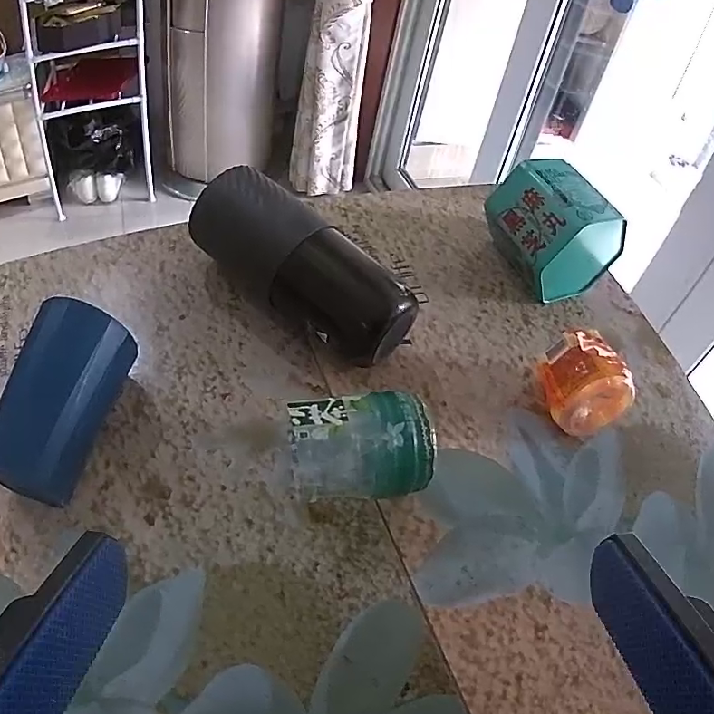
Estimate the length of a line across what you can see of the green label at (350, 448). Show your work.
Physical size ~ 5.9 cm
Edge pixels: (344, 395), (356, 498)
Size in pixels = sqrt((356 - 344)**2 + (498 - 395)**2) = 104 px
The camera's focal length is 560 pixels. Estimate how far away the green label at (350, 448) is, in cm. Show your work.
Distance = focal length * physical size / size in pixels = 560 * 5.9 / 104 = 31.8 cm
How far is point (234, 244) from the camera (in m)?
0.384
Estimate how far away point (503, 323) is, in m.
0.459
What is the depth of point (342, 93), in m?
1.437
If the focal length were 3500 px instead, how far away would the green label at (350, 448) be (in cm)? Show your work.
Distance = focal length * physical size / size in pixels = 3500 * 5.9 / 104 = 198.6 cm
